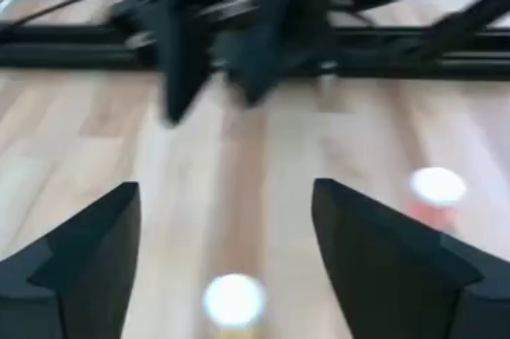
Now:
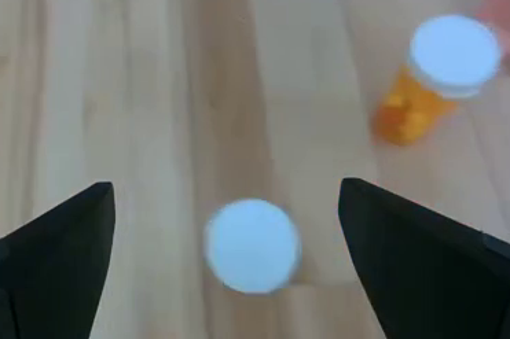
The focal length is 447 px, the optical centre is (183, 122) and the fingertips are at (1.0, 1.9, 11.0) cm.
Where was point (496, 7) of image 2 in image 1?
[414, 213]
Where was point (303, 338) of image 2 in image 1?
out of view
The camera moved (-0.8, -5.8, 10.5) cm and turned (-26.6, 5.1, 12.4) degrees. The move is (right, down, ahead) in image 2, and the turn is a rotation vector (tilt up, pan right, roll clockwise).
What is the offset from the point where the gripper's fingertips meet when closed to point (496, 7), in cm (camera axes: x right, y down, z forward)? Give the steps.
Match in image 1: (414, 213)
Lens distortion: small
With the camera's turn undone = (414, 213) rotated by (26.6, -5.1, -12.4) degrees = (365, -45)
Disparity in x = 365 - 496 = -131 px
Pixels from centre = 365 - 183 = 182 px
Depth = (focal length × move right - pixels from centre × move ahead) / disparity = (447 × (-0.8) - 182 × 10.5) / (-131) = (-357.6 - 1911) / (-131) = -2268.6 / (-131) = 17.3 cm
Right of the camera ≈ 12.3 cm
Down from the camera ≈ -4.5 cm
From the fingertips = (right, down, depth) - fingertips = (12.3, -4.5, 17.3) - (1.0, 1.9, 11.0) = (11.3, -6.4, 6.3) cm
Is that point where the fingertips would close? no
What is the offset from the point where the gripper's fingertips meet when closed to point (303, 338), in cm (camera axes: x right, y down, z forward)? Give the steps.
Match in image 1: out of view, so can't triangulate
Estimated depth ≈ 16.8 cm
Right of the camera = (x - centre x) × depth / focal length = (303 - 183) × 16.8 / 447 = 4.5 cm
Down from the camera = (y - centre y) × depth / focal length = (338 - 122) × 16.8 / 447 = 8.1 cm
From the fingertips = (right, down, depth) - fingertips = (4.5, 8.1, 16.8) - (1.0, 1.9, 11.0) = (3.5, 6.2, 5.8) cm
Is that point where the fingertips would close? no
